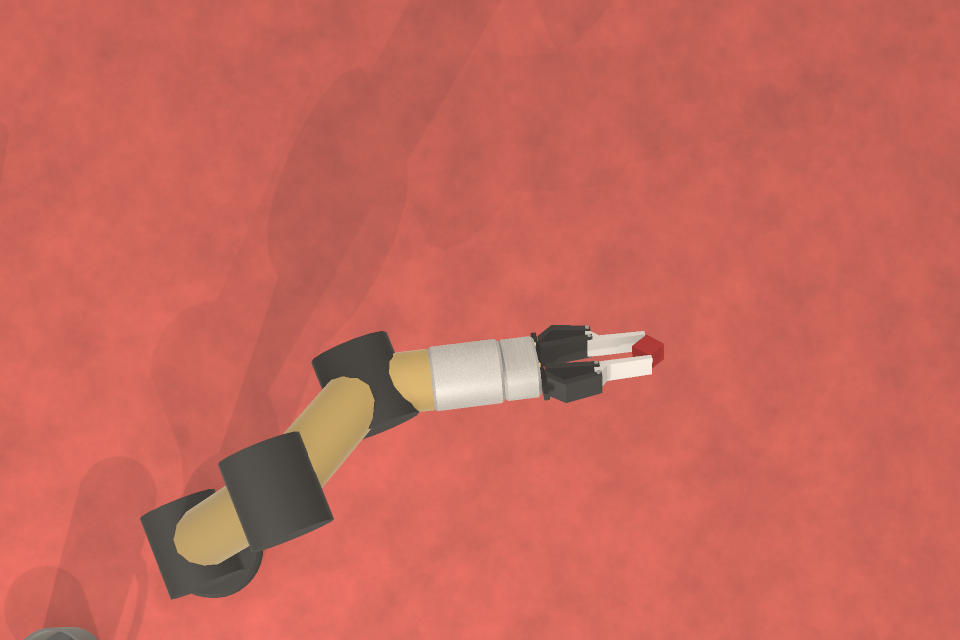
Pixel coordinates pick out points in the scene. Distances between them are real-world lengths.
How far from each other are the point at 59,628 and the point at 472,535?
1.592 feet

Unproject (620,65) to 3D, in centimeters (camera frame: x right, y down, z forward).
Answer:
(17.3, -31.3, 230.1)

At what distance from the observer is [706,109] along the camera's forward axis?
2293mm

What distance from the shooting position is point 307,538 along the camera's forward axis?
2.209 metres

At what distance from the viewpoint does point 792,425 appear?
223.4 centimetres

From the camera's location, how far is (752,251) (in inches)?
89.21

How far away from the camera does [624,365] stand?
77.98 inches

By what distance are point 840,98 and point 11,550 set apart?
113.8 centimetres

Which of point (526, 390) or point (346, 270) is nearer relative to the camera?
point (526, 390)

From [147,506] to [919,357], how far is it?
93.9 cm

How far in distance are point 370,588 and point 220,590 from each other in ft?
0.575

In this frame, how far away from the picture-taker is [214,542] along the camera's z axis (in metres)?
1.916

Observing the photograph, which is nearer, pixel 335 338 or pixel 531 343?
pixel 531 343

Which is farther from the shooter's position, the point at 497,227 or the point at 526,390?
the point at 497,227

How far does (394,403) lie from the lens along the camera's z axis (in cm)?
194.9

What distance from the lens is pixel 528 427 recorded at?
2.231 metres

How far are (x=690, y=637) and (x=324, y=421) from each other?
0.574 meters

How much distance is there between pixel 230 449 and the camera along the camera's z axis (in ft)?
7.298

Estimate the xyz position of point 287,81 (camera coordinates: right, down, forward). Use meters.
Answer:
(-0.236, -0.293, 2.295)

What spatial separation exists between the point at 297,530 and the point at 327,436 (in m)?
0.118

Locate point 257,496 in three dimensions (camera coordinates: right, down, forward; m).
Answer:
(-0.215, 0.170, 1.806)
